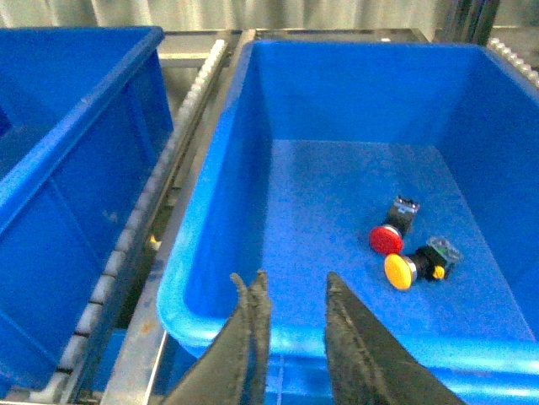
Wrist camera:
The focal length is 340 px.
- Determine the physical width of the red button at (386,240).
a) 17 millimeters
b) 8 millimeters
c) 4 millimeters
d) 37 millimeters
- d)
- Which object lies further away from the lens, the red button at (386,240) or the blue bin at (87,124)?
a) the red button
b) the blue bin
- a)
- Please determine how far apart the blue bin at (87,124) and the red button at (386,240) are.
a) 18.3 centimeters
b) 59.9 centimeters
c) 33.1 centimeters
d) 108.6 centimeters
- c)
